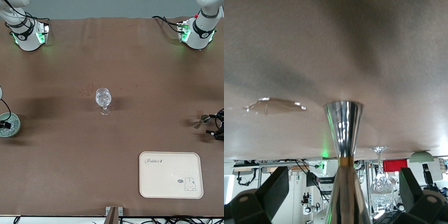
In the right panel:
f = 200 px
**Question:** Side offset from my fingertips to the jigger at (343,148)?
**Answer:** 0.1 centimetres left

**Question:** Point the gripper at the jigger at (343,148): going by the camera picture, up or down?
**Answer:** up

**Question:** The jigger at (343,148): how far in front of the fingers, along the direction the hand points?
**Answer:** 1.6 centimetres

